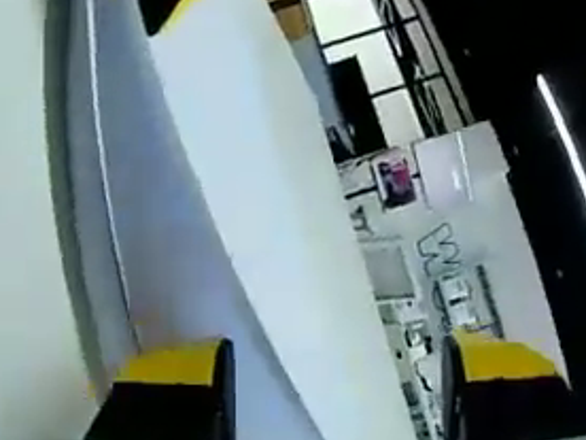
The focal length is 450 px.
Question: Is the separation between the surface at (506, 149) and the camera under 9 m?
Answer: yes

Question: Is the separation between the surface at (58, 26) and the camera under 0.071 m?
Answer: no

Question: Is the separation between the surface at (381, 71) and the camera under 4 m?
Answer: no

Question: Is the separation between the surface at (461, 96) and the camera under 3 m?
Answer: no

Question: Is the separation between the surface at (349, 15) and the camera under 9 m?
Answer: yes

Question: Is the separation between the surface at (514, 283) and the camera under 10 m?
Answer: yes

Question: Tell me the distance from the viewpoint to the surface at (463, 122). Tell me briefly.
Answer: It's 5.36 m away.

